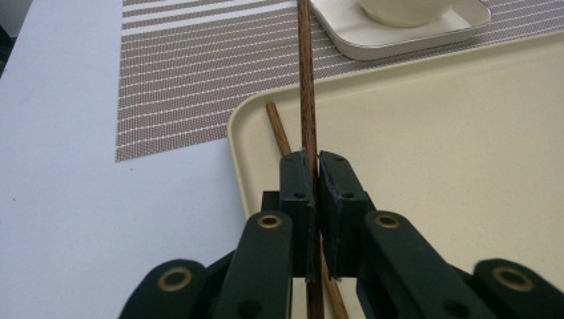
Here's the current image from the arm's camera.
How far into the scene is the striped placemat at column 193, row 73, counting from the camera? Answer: 243 millimeters
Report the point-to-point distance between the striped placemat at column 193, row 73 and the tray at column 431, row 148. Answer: 193 millimeters
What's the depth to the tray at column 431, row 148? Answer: 194 millimeters
